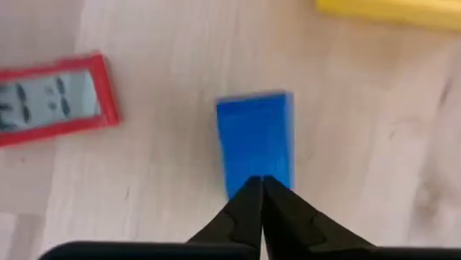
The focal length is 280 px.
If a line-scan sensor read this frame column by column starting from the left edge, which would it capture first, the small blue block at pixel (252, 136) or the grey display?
The grey display

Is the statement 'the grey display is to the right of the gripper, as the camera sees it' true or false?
False

